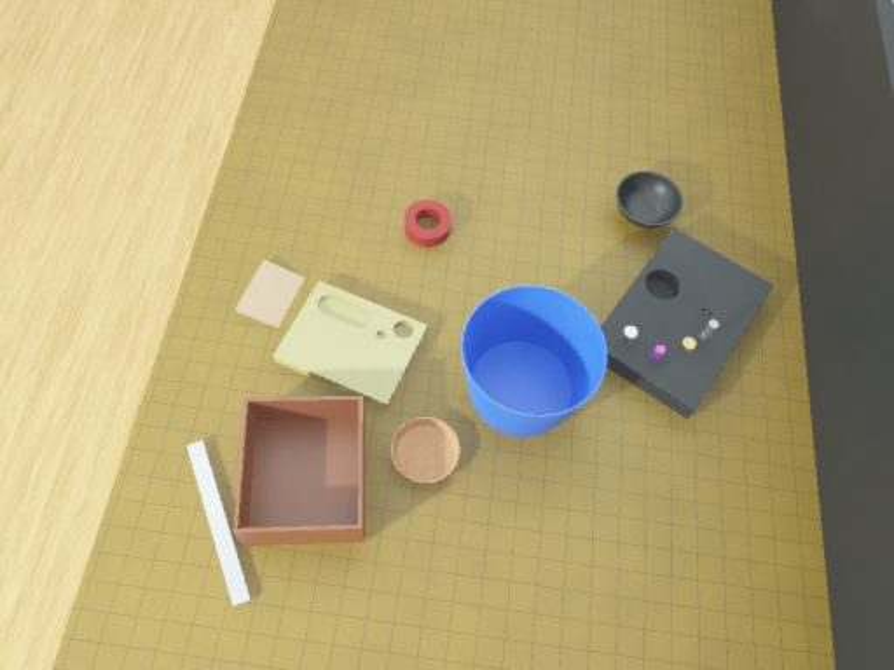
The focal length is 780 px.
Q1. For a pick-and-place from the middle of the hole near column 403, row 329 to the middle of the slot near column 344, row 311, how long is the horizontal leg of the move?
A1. Approx. 72 mm

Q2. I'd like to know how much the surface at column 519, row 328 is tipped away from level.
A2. Approx. 81°

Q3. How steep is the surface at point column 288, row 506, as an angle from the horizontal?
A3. Approx. 0°

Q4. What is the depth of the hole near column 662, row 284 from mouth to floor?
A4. Approx. 23 mm

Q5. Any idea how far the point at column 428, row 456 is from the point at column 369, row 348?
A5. Approx. 141 mm

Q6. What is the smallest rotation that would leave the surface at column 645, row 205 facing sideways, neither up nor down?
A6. Approx. 88°

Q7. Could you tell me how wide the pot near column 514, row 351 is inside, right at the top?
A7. Approx. 147 mm

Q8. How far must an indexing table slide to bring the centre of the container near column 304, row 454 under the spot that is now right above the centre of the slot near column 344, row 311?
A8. Approx. 197 mm

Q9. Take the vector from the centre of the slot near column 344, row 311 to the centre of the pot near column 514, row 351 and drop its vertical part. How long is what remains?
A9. Approx. 221 mm

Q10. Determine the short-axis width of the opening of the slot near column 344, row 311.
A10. Approx. 28 mm

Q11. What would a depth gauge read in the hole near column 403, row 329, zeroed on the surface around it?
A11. Approx. 12 mm

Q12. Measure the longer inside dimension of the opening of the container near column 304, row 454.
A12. Approx. 131 mm

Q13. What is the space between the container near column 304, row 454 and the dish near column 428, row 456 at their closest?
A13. Approx. 28 mm

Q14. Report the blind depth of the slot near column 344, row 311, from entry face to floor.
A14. Approx. 7 mm

